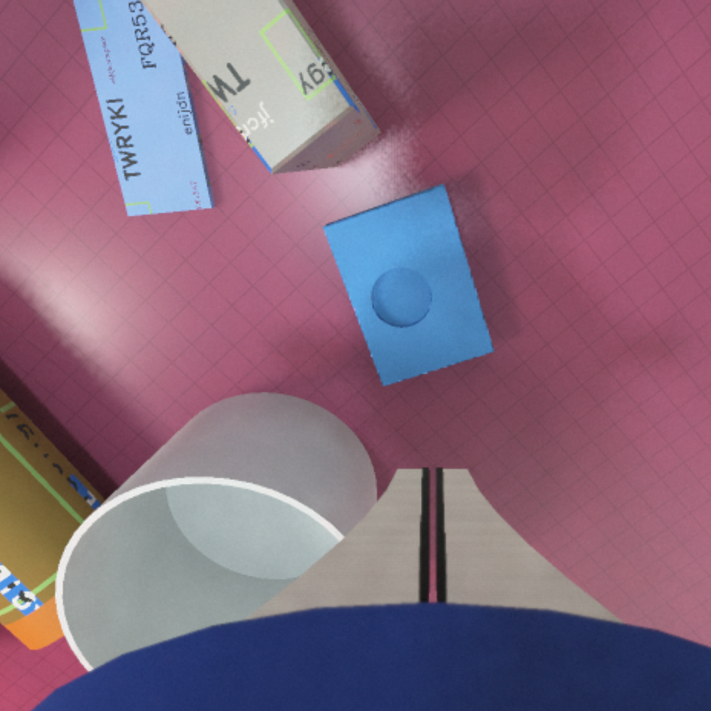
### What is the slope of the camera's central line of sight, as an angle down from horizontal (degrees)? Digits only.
71

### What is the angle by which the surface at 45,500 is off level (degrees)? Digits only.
69

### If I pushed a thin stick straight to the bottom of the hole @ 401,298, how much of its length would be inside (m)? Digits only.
0.004

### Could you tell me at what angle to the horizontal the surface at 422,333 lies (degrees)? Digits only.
1

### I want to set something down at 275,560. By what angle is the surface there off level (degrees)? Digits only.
0

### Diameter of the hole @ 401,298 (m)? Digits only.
0.024

